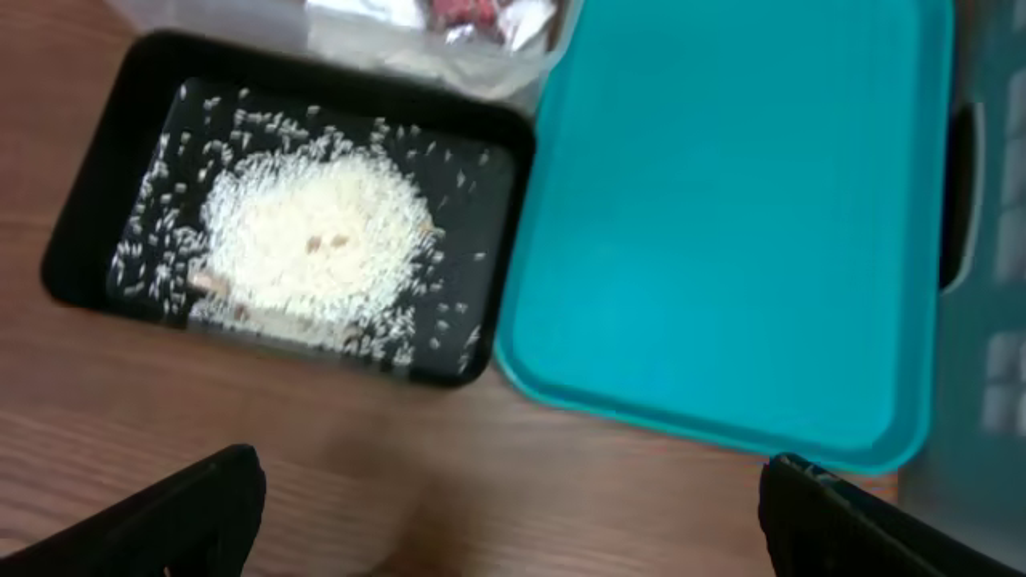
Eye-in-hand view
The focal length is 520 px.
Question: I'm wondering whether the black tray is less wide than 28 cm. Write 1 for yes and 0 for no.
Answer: 1

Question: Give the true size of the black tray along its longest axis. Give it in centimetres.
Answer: 27.1 cm.

